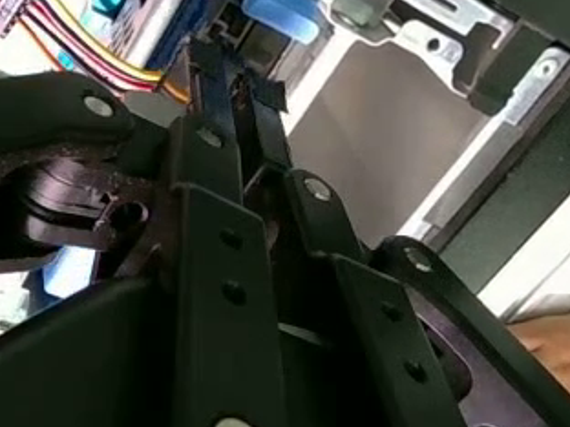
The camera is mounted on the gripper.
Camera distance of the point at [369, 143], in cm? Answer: It's roughly 25.8 centimetres from the lens.
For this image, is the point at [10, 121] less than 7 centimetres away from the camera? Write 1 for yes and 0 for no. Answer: 0
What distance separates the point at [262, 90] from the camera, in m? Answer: 0.155 metres.
